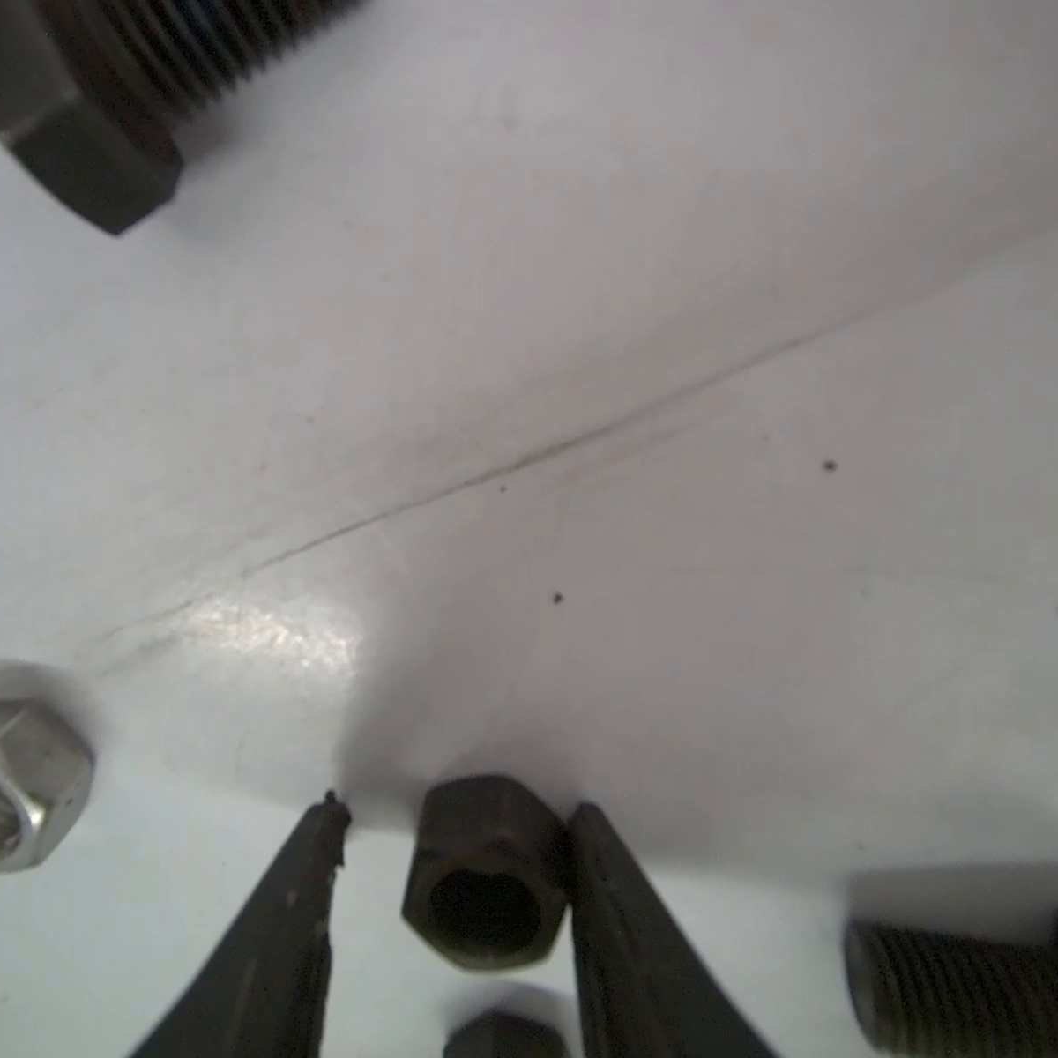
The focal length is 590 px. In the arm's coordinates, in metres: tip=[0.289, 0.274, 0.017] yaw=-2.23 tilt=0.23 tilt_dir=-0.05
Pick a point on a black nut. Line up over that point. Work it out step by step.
Black nut: pixel (484, 879)
Where the gripper would land: (441, 840)
Gap right in the image ≈ 0.007 m
Gap up in the image ≈ -0.004 m
Image right, in the arm's axes = (cos(yaw), sin(yaw)) = (cos(-2.23), sin(-2.23)) = (-0.612, -0.790)
Image up, in the arm's axes = (-sin(yaw), cos(yaw)) = (0.790, -0.612)
Move = gap right * image right + gap up * image up = 0.007 * (-0.612, -0.790) + (-0.004) * (0.790, -0.612) = (-0.007, -0.003) m
Goal = tip + move = (0.289, 0.274) + (-0.007, -0.003) = (0.282, 0.271) m
Length of the move = sqrt((-0.007)^2 + (-0.003)^2) = 0.008 m
Lined up already (within 0.02 m)? 0.008 < 0.02, so yes
